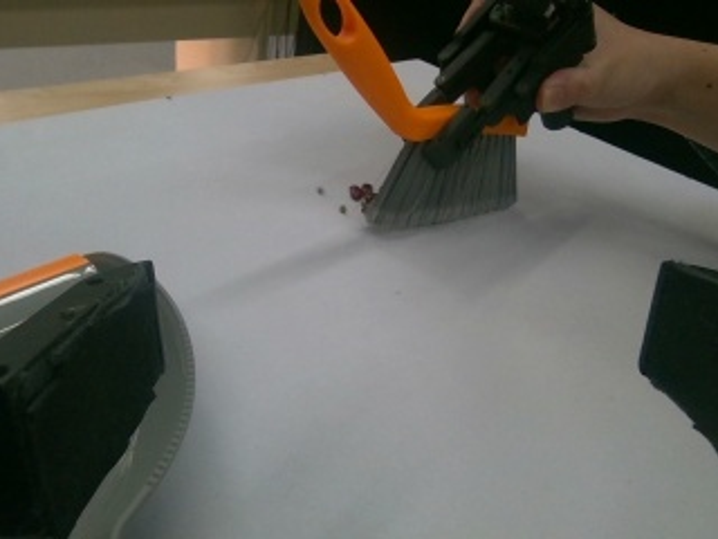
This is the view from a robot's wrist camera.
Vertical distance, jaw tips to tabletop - 11 cm
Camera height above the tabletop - 18 cm
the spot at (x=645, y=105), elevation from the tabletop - 10 cm
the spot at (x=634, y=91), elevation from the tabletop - 11 cm
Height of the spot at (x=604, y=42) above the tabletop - 13 cm
